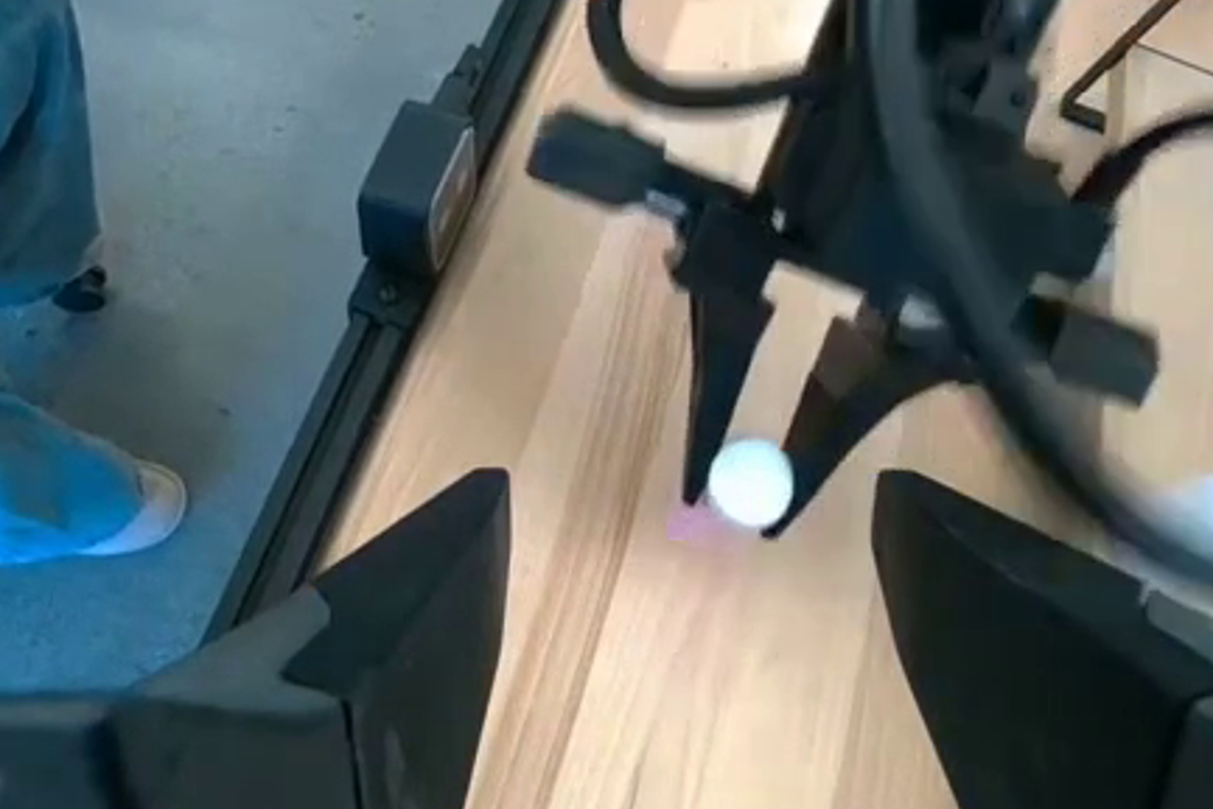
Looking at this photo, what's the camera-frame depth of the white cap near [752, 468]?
273 mm
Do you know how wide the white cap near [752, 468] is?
26 mm
